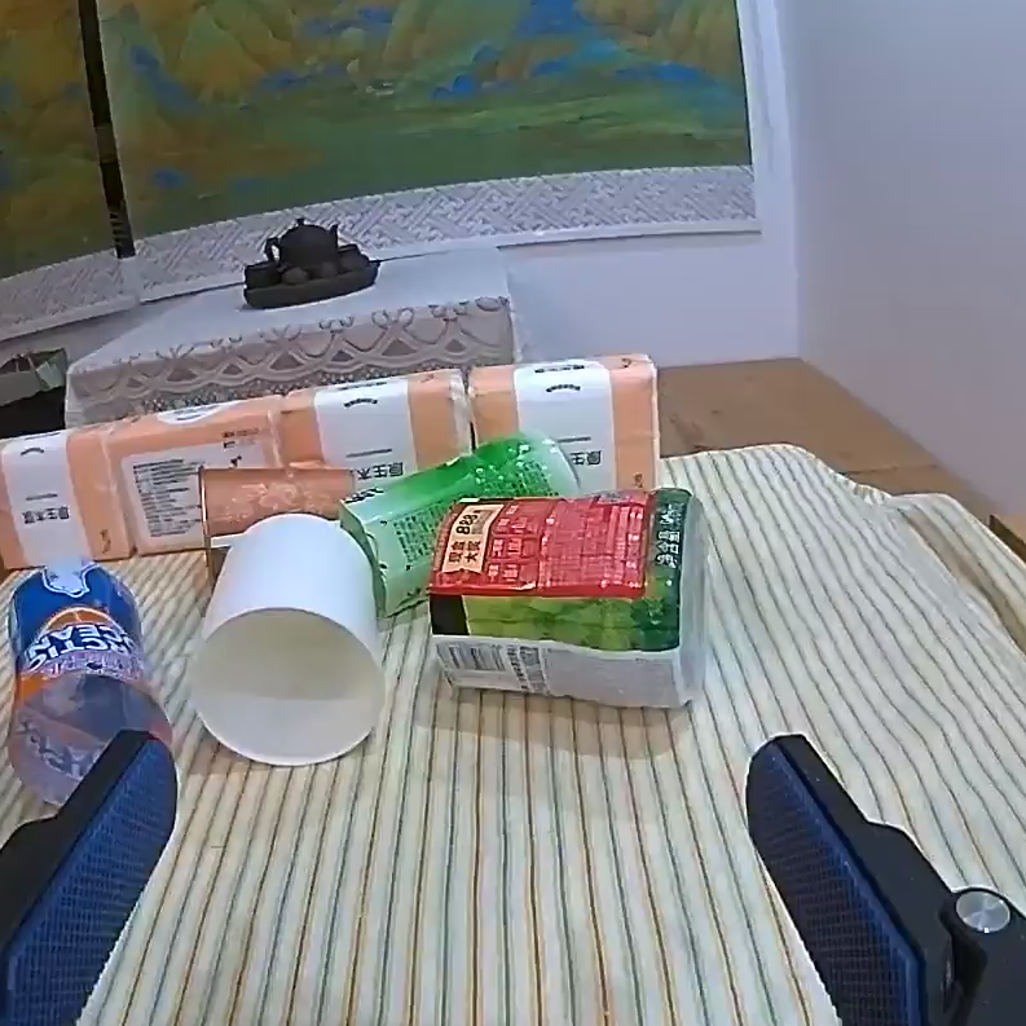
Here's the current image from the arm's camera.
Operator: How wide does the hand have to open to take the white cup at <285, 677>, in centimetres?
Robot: 6.7 centimetres
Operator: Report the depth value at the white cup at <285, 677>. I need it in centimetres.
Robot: 29.1 centimetres
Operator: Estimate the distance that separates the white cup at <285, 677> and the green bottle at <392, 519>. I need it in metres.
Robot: 0.115 metres
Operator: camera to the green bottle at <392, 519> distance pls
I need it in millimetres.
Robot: 384 millimetres
